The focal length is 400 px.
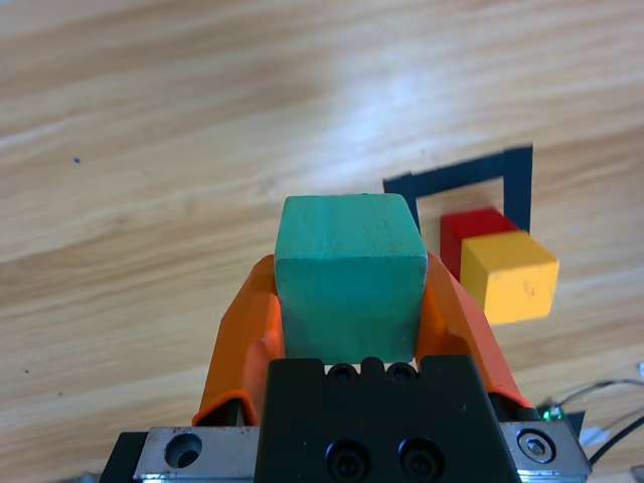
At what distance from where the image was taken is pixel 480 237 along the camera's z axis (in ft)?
0.813

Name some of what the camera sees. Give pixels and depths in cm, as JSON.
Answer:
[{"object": "red cube", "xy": [472, 229], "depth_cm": 26.3}, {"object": "tape rectangle", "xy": [515, 178], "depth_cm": 27.6}, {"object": "yellow cube", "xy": [510, 277], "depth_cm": 21.9}, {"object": "green cube", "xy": [349, 277], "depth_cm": 11.1}]

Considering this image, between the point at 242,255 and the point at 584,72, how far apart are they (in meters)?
0.255

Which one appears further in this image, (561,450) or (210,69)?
(210,69)

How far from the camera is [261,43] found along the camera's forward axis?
0.739ft

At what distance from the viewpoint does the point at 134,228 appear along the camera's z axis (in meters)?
0.277

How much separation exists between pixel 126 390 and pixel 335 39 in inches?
13.25

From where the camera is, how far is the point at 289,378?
7.6 centimetres

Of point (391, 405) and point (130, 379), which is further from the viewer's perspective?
point (130, 379)

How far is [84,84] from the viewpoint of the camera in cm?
23.0

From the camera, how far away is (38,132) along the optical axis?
0.241 metres

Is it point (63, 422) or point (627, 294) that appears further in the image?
point (63, 422)

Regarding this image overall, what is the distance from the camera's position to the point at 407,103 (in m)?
0.247

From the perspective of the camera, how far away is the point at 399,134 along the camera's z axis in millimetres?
256

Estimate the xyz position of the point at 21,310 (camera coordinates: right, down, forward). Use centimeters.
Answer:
(-23.3, 5.1, 30.5)

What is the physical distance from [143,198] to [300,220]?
0.186m

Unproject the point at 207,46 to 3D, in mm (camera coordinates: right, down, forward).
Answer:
(-65, -113, 224)

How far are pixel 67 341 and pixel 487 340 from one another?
34.2 centimetres
